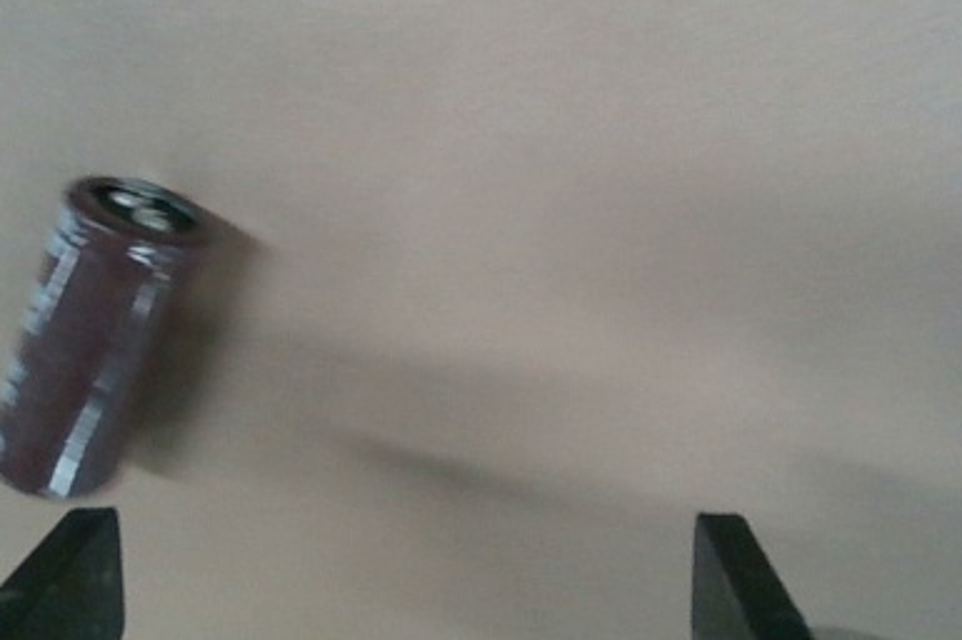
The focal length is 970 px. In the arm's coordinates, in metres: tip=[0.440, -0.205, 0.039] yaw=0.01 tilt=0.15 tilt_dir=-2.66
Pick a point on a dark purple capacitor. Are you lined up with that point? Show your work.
Dark purple capacitor: at (98, 333)
Going straight down, the gripper lands at: (447, 453)
Gap right in the picture: about -0.064 m
Gap up in the picture: about 0.034 m
Picture right, in the arm's axes = (cos(yaw), sin(yaw)) = (cos(0.01), sin(0.01)) = (1.000, 0.010)
Picture up, in the arm's axes = (-sin(yaw), cos(yaw)) = (-0.010, 1.000)
Move = gap right * picture right + gap up * picture up = -0.064 * (1.000, 0.010) + 0.034 * (-0.010, 1.000) = (-0.064, 0.033) m
Target = tip + move = (0.440, -0.205) + (-0.064, 0.033) = (0.376, -0.172) m
Length of the move = sqrt((-0.064)^2 + 0.033^2) = 0.072 m
Lined up (within 0.02 m)? 0.072 >= 0.02, so no
